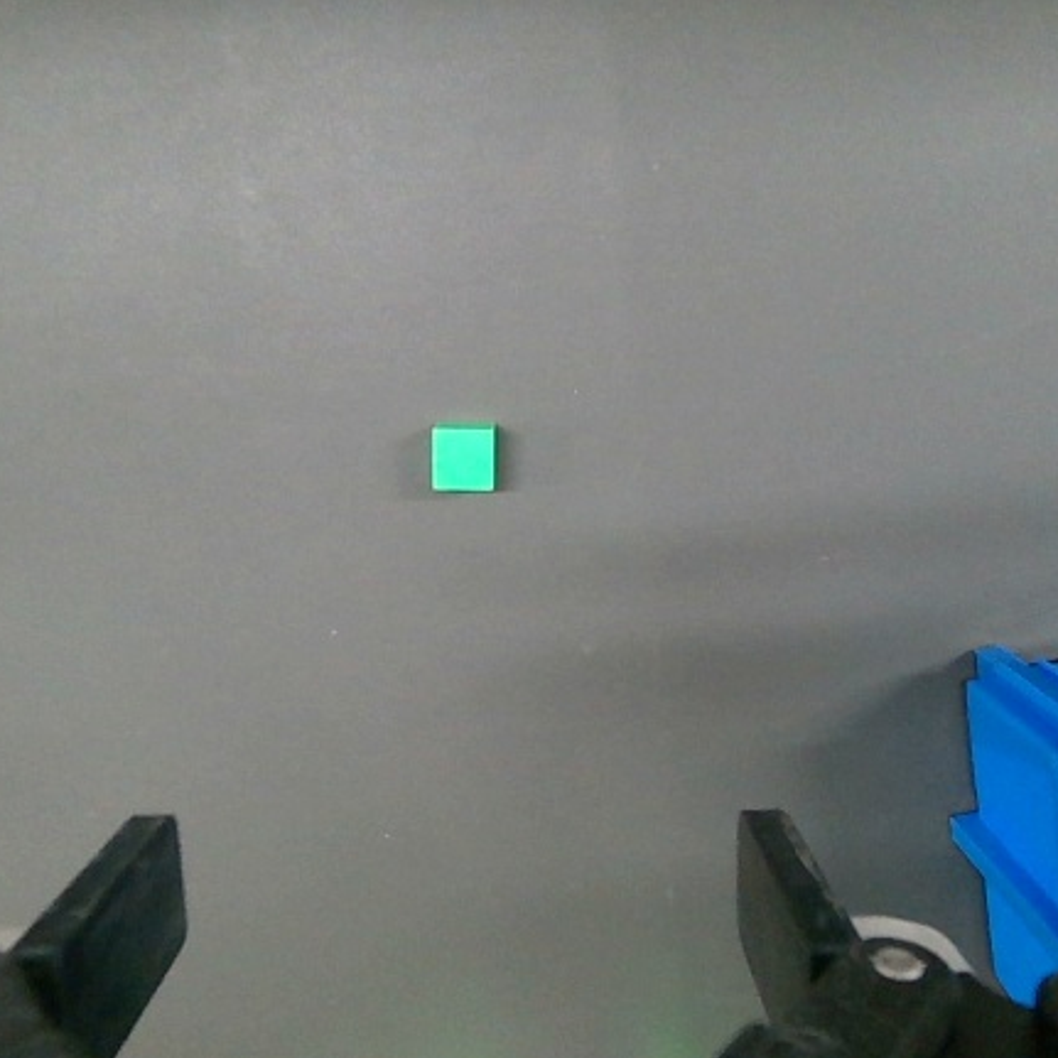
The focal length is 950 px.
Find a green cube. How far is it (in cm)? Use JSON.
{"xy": [462, 462], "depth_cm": 55.5}
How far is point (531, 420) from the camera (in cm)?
56.9
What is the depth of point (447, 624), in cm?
59.3
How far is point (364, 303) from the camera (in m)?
0.555
